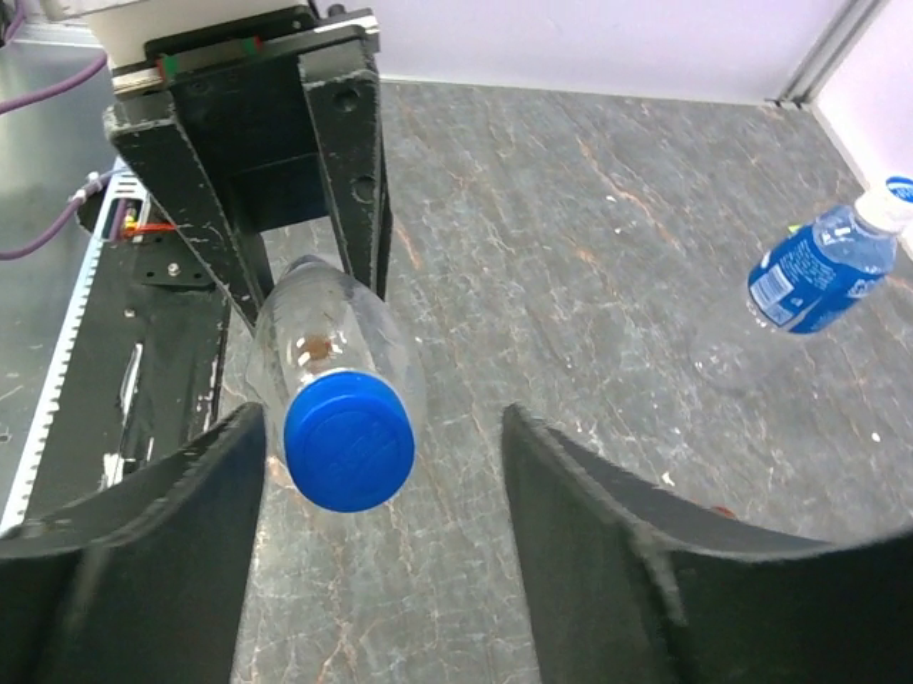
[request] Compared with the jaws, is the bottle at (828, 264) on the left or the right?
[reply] right
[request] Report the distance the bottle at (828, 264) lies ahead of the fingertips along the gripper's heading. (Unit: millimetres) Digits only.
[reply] 213
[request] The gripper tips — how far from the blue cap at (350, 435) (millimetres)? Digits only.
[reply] 14
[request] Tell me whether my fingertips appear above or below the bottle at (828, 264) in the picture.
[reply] below
